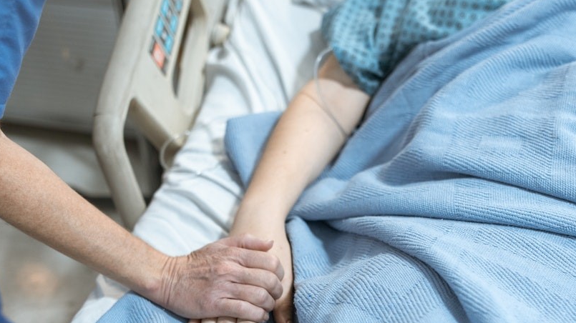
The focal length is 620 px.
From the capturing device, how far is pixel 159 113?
1196 millimetres

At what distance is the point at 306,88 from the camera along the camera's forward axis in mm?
1232

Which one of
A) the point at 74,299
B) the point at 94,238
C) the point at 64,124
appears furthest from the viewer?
the point at 64,124

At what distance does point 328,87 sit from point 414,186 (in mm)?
409

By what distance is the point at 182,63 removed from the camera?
1.44 metres

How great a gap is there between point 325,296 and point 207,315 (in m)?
0.17

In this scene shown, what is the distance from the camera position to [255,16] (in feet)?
4.88

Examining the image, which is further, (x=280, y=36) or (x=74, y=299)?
(x=74, y=299)

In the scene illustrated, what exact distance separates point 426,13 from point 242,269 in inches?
26.0

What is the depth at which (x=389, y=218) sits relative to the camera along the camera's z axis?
0.85m

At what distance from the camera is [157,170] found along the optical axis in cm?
162

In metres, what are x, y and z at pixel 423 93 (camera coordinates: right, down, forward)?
(0.23, -0.11, 1.06)

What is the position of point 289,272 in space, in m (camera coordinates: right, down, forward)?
(0.00, 0.17, 0.93)

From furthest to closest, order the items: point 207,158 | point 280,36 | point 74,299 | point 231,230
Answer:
1. point 74,299
2. point 280,36
3. point 207,158
4. point 231,230

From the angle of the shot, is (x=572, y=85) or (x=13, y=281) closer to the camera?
(x=572, y=85)

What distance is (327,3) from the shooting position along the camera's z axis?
4.91ft

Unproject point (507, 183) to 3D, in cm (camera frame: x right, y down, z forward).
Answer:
(29, 3, 85)

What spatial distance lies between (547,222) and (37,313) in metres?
1.41

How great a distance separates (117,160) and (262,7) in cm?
65

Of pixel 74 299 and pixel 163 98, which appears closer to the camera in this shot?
pixel 163 98

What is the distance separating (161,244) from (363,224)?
0.36 metres

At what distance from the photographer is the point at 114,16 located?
1.87 metres

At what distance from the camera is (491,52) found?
105 cm
